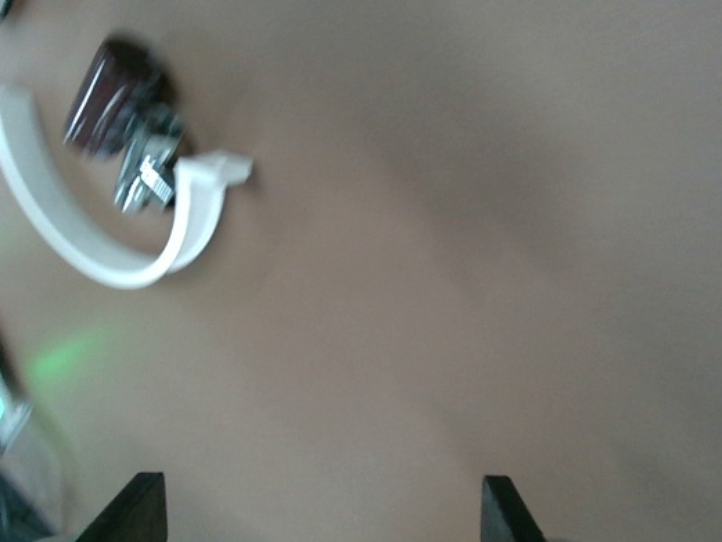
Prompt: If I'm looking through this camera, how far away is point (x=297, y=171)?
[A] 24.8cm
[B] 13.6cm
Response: [A]

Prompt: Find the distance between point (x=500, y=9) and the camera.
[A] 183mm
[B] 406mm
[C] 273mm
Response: [A]

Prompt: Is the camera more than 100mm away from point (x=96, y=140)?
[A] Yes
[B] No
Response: [A]

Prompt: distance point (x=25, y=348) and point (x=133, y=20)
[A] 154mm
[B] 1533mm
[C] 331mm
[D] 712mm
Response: [C]

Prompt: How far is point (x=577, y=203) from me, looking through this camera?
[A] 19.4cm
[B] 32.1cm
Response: [A]

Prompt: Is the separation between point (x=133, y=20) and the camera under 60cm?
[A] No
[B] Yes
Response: [B]

